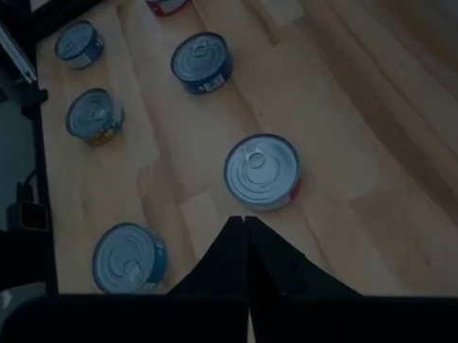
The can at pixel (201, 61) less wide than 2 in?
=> no
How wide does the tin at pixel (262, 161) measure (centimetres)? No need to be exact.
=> 8
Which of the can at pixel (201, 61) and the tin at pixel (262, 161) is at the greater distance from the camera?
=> can
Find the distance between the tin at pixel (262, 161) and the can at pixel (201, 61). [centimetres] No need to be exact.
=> 18
